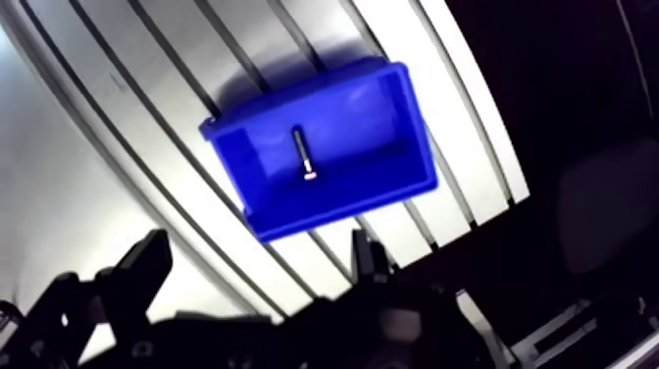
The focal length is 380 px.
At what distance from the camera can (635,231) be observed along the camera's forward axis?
0.939 meters

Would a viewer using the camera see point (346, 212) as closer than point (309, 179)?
Yes

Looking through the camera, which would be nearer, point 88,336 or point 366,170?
point 88,336

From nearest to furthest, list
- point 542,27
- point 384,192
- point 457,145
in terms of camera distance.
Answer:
point 384,192
point 457,145
point 542,27

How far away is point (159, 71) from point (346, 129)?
0.593ft

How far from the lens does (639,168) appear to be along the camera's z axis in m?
0.844

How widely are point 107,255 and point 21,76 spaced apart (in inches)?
9.18

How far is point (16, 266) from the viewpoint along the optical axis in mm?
400

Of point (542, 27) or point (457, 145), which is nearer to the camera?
point (457, 145)

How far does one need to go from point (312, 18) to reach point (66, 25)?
243 millimetres

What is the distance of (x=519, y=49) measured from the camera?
1019mm

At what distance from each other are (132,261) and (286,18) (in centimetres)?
24.2

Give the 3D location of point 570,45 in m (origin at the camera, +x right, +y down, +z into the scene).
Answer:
(0.864, -0.527, 1.044)

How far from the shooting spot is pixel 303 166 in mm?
347

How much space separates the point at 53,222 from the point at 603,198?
1252mm

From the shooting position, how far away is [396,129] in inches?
13.10

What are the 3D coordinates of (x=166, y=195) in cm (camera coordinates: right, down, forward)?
(-16.6, 0.1, 36.7)

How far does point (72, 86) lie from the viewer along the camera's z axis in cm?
30.6

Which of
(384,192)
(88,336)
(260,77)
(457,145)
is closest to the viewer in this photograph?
(88,336)

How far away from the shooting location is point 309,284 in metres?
0.420

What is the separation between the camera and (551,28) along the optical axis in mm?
1011

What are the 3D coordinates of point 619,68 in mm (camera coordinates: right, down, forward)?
(1165, -502, 1090)

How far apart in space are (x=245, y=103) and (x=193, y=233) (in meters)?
0.159
